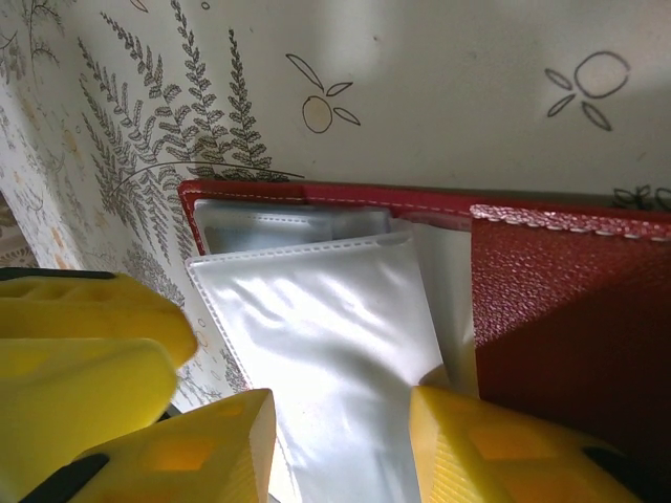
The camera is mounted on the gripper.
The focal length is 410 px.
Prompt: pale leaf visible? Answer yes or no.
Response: yes

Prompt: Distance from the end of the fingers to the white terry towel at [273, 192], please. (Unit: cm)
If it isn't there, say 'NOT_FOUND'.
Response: NOT_FOUND

